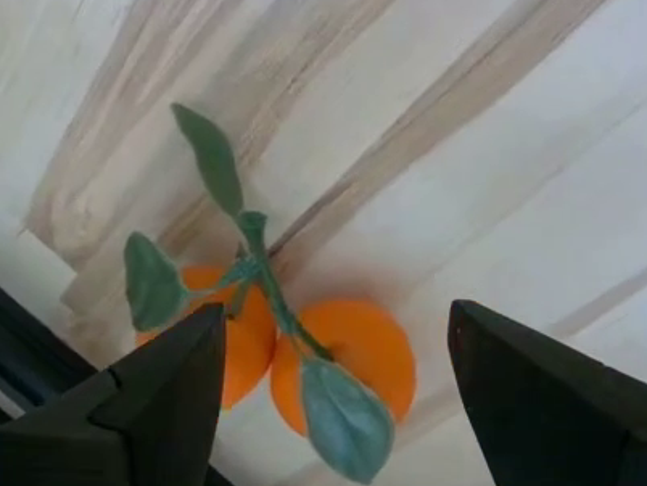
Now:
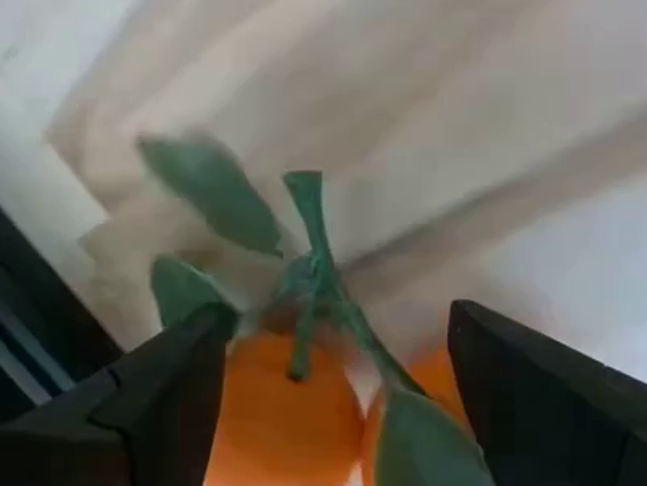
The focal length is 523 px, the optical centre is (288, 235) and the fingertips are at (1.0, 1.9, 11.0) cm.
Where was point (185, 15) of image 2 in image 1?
[101, 125]
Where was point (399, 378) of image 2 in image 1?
[313, 349]
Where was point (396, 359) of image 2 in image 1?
[307, 330]
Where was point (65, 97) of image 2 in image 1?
[33, 195]
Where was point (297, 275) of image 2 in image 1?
[239, 270]
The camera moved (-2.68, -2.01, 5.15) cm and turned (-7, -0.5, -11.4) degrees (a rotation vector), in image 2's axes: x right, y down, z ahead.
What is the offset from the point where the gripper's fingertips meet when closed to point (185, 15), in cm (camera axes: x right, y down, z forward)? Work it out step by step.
Same point in image 1: (101, 125)
Lens distortion: small
Corrected for the turn = (101, 125) rotated by (7, 0.5, 11.4) degrees = (132, 21)
Parallax in x = 132 - 185 = -53 px
Pixels from centre = 132 - 288 = -156 px
Depth = (focal length · move right - pixels from centre · move ahead) / parallax = (523 · (-2.68) - (-156) · 5.15) / (-53) = (-1401.64 - (-803.4)) / (-53) = -598.24 / (-53) = 11.3 cm
Right of the camera = (x - centre x) · depth / focal length = (185 - 288) · 11.3 / 523 = -2.2 cm
Down from the camera = (y - centre y) · depth / focal length = (15 - 235) · 11.3 / 523 = -4.8 cm
From the fingertips = (right, down, depth) - fingertips = (-2.2, -4.8, 11.3) - (1.0, 1.9, 11.0) = (-3.2, -6.7, 0.3) cm
Between the fingers? no
